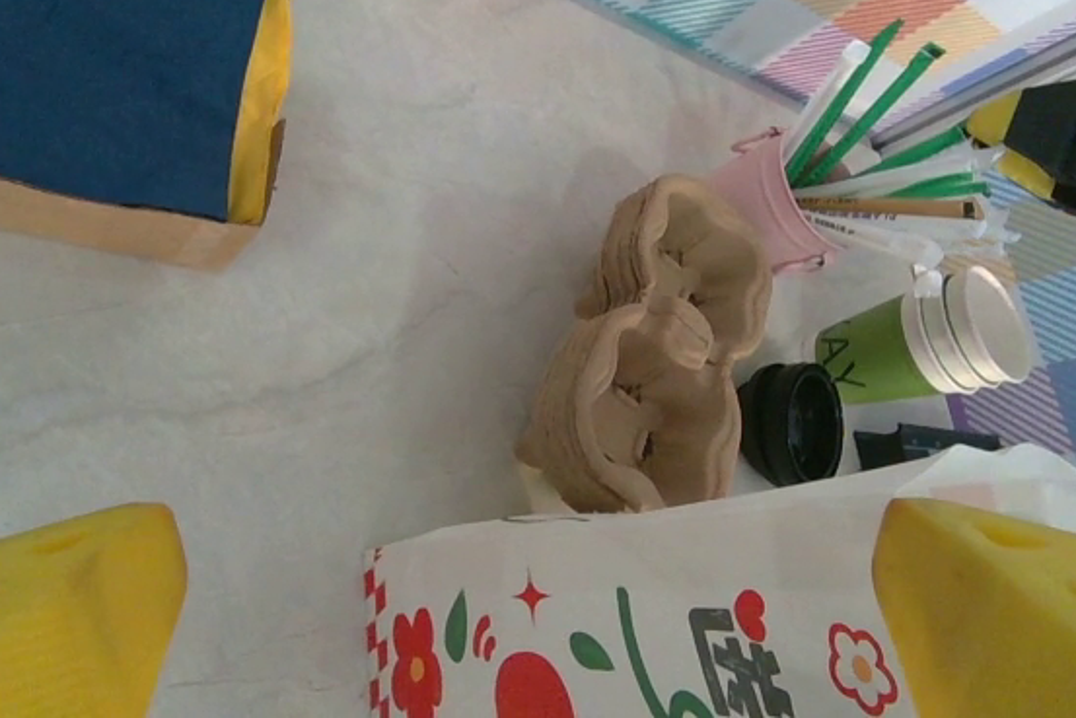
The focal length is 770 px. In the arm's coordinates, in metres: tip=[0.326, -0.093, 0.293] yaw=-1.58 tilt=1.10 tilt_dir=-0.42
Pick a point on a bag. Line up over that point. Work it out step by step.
Bag: at (687, 623)
Spot straight below the gripper: (75, 631)
Offset right in the picture ~ 0.112 m
Offset up in the picture ~ -0.003 m
Picture right, in the arm's axes = (cos(yaw), sin(yaw)) = (cos(-1.58), sin(-1.58)) = (-0.009, -1.000)
Picture up, in the arm's axes = (-sin(yaw), cos(yaw)) = (1.000, -0.009)
Move = offset right * picture right + offset up * picture up = 0.112 * (-0.009, -1.000) + (-0.003) * (1.000, -0.009) = (-0.004, -0.112) m
New position = tip + move = (0.326, -0.093) + (-0.004, -0.112) = (0.322, -0.205) m
Length of the move = sqrt((-0.004)**2 + (-0.112)**2) = 0.112 m
Lined up before moving (within 0.02 m)? 0.112 >= 0.02, so no
